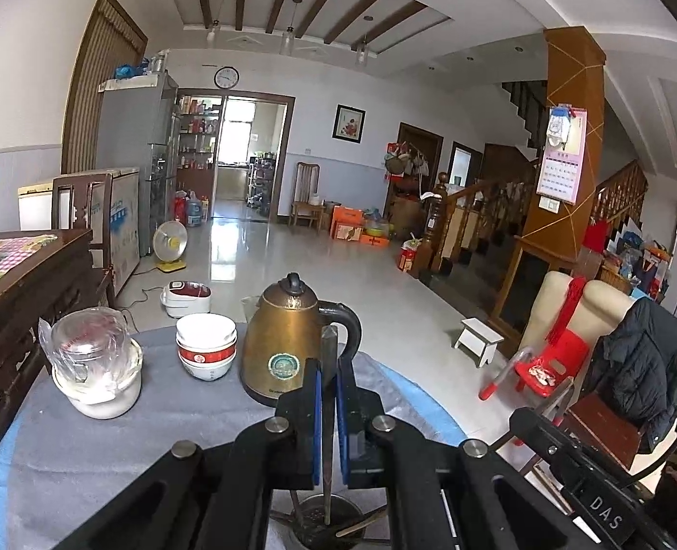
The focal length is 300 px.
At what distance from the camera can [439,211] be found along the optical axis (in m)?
3.068

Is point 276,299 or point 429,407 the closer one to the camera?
point 276,299

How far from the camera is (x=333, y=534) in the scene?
22.2cm

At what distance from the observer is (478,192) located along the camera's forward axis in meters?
3.074

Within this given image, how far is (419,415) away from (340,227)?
3.887 metres

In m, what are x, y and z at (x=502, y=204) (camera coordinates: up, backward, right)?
(0.899, -3.240, 2.053)

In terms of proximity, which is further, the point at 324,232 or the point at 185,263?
the point at 324,232

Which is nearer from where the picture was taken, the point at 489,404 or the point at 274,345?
the point at 274,345

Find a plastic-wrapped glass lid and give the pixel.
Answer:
(94, 369)

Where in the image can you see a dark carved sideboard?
(9,306)

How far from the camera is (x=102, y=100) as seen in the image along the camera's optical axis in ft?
5.626

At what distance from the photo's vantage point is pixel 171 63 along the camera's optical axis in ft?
9.841

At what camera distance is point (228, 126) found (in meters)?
3.992

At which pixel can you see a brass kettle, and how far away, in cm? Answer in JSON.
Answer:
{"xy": [293, 340], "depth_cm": 47.1}

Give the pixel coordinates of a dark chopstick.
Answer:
[327,500]

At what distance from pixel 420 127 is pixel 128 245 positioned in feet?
15.763

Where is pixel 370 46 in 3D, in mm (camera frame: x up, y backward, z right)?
(3042, -3064, 465)

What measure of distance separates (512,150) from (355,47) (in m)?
3.345

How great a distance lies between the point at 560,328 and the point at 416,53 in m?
3.549

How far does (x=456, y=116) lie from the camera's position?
15.566 feet

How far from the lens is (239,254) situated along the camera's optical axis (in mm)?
3053
